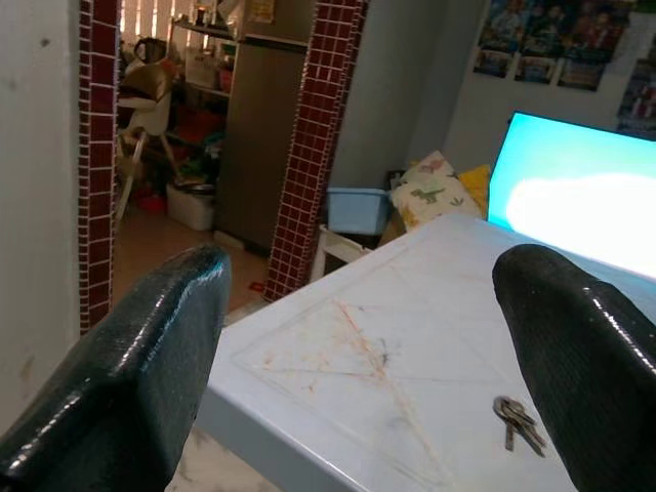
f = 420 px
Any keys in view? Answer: Yes
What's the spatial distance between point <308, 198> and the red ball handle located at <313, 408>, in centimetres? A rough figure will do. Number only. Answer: Not in view
